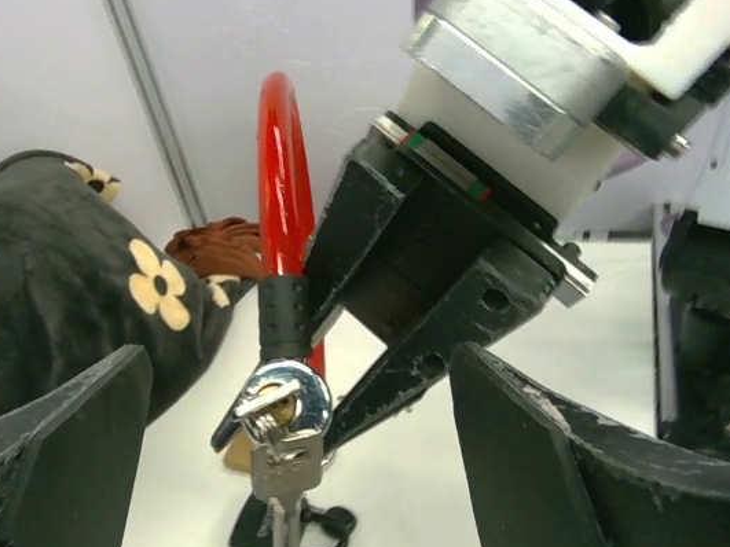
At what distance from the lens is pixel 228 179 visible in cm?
100.0

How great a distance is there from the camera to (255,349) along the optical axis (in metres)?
0.690

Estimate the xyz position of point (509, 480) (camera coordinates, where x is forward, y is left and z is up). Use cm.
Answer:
(10.9, -2.6, -3.7)

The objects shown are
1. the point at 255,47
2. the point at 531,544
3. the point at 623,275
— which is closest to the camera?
the point at 531,544

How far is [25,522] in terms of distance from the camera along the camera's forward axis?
7.7 cm

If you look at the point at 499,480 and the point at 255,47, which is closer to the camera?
the point at 499,480

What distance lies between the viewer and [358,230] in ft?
0.581

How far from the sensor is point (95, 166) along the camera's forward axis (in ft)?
2.815

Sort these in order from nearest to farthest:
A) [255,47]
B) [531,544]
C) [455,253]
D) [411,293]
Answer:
1. [531,544]
2. [455,253]
3. [411,293]
4. [255,47]

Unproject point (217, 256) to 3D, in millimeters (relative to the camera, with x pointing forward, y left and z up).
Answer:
(804, 204, 23)

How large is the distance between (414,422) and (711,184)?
30.5 centimetres

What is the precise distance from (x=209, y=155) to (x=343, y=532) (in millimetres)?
707

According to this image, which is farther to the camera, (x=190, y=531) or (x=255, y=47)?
(x=255, y=47)

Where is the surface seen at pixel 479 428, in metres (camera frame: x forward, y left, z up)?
(0.127, -0.024, -0.033)

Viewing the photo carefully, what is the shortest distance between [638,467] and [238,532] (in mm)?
435

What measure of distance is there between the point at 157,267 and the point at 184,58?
1.330 feet

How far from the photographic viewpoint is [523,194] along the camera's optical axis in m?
0.174

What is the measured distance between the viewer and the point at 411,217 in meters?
0.185

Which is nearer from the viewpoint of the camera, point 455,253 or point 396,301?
point 455,253

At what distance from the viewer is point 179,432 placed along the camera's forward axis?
0.593m

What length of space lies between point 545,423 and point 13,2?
87.9 cm

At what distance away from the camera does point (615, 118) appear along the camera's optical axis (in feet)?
0.410

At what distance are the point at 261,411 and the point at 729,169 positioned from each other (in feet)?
1.405
